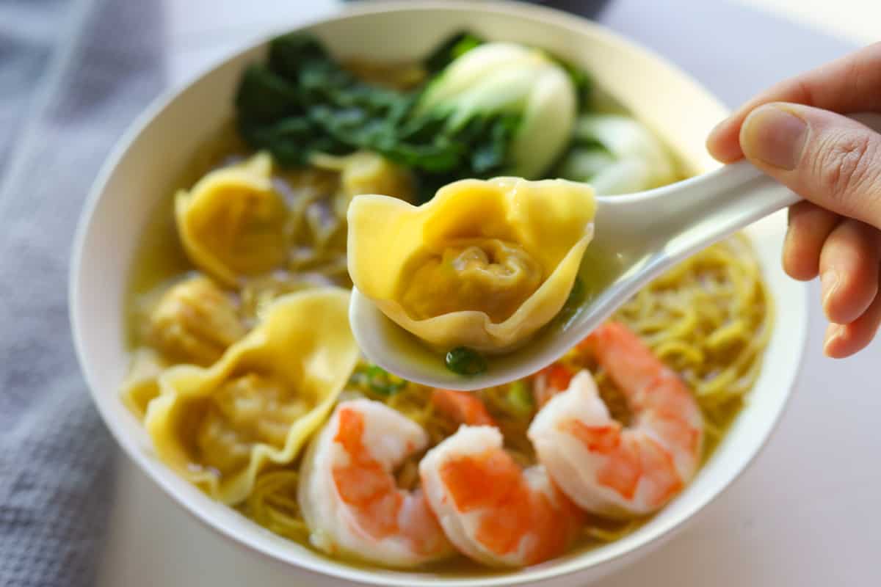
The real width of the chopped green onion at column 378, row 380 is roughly 0.7 centimeters.
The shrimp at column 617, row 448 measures 4.2 centimeters across.
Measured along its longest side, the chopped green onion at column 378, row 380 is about 1.4 centimeters.
